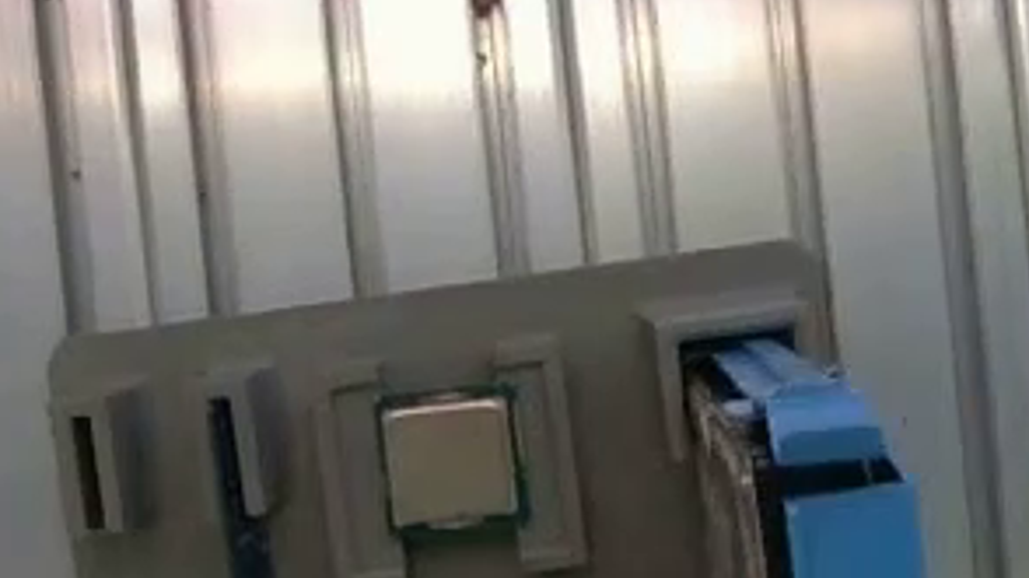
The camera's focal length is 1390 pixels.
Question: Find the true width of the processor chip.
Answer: Approx. 0.033 m

